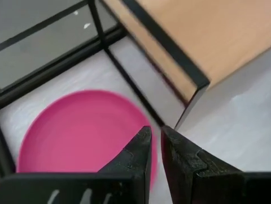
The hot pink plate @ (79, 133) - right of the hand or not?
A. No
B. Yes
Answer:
A
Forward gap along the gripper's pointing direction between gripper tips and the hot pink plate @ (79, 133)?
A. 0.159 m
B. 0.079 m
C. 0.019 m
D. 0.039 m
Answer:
A
